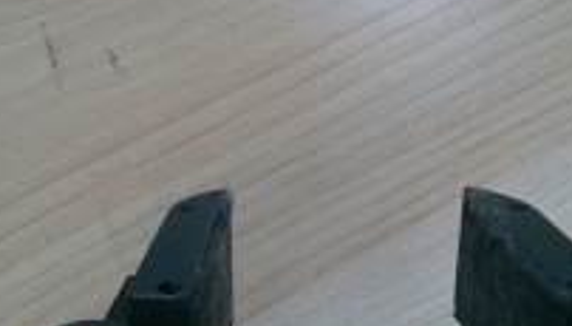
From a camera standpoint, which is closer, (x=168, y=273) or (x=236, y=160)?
(x=168, y=273)

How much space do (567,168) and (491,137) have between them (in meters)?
0.02

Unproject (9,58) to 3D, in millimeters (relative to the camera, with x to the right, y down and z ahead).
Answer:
(-106, -40, 238)

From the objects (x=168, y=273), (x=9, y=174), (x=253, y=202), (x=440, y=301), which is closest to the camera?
(x=168, y=273)

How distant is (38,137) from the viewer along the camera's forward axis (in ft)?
0.69

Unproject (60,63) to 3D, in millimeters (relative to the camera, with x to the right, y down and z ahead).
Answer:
(-84, -37, 231)

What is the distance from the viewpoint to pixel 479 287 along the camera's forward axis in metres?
0.10

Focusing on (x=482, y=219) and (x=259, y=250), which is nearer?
(x=482, y=219)

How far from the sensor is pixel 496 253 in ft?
0.29

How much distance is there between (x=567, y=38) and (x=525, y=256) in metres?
0.14

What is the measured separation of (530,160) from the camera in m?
0.17

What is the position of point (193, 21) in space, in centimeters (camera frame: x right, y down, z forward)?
(-3.4, -5.3, 23.4)

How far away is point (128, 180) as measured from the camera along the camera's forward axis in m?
0.19

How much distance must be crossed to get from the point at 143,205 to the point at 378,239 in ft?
0.23

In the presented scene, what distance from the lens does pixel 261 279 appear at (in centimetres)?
16.4

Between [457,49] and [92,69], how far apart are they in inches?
5.06

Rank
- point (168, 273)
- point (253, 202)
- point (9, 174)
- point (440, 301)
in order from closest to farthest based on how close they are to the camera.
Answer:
point (168, 273) < point (440, 301) < point (253, 202) < point (9, 174)

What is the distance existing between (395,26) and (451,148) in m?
0.06

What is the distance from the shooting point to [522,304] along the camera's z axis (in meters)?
0.08

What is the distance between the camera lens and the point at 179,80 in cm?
21.5

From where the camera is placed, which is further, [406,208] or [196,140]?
[196,140]

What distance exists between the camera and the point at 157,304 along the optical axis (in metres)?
0.07

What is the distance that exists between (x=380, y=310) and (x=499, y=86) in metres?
0.08
